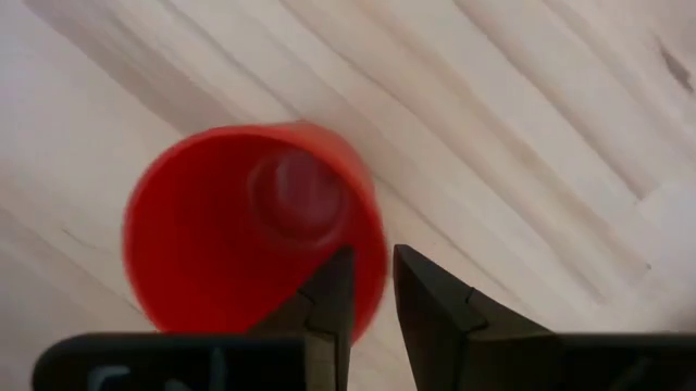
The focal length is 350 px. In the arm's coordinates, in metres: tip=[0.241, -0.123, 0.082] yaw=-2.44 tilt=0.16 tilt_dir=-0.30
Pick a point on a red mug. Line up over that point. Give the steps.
Red mug: at (252, 199)
Going straight down, the gripper lands at: (378, 195)
Error right in the image: about -0.069 m
Error up in the image: about -0.002 m
Image right, in the arm's axes = (cos(yaw), sin(yaw)) = (cos(-2.44), sin(-2.44)) = (-0.764, -0.645)
Image up, in the arm's axes = (-sin(yaw), cos(yaw)) = (0.645, -0.764)
Move = error right * image right + error up * image up = -0.069 * (-0.764, -0.645) + (-0.002) * (0.645, -0.764) = (0.051, 0.046) m
Goal = tip + move = (0.241, -0.123) + (0.051, 0.046) = (0.292, -0.077) m
Distance to move = sqrt(0.051^2 + 0.046^2) = 0.069 m
Lined up before moving (within 0.02 m)? 0.069 >= 0.02, so no
